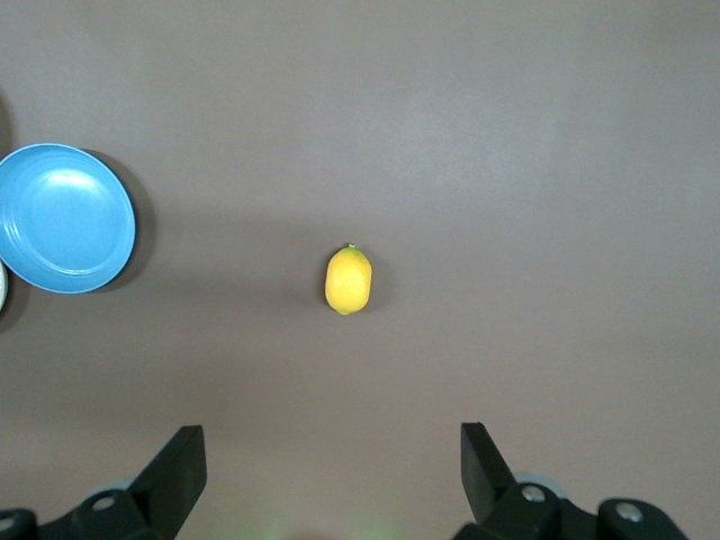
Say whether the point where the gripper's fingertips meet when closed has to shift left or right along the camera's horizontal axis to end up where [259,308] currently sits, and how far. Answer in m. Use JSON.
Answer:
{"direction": "left", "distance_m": 0.136}

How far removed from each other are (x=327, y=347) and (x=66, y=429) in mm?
428

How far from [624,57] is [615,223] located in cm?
20.8

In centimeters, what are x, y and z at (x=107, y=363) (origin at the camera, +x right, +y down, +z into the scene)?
(-37.8, 13.6, 63.9)

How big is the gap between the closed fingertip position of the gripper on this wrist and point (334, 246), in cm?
44.6

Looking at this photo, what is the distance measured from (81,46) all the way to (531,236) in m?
0.635

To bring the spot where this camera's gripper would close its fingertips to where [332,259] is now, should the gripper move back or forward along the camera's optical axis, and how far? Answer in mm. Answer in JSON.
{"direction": "forward", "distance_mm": 406}

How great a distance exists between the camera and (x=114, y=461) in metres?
0.675

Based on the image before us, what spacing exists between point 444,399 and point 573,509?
0.558 meters

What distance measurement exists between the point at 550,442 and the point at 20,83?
2.914 ft

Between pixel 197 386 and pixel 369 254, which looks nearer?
pixel 369 254

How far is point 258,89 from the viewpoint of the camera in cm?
55.6

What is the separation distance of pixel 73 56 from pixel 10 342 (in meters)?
0.415

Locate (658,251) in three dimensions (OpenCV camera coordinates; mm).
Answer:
(407, -28, 593)

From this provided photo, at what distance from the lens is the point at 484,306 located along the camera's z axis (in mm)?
613

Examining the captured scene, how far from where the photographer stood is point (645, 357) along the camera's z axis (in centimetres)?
62.5

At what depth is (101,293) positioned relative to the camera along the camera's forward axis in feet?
2.019

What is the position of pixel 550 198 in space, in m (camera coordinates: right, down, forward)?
(0.251, -0.098, 0.580)

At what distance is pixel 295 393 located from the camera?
645mm

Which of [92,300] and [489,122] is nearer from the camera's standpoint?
[489,122]

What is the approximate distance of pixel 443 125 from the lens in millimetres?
562

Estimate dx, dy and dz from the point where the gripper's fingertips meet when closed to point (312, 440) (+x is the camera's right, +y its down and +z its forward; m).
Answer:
(-0.066, 0.197, 0.497)

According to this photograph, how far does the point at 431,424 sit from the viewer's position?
0.653 metres

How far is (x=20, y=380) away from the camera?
64.7cm

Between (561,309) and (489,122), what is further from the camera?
(561,309)
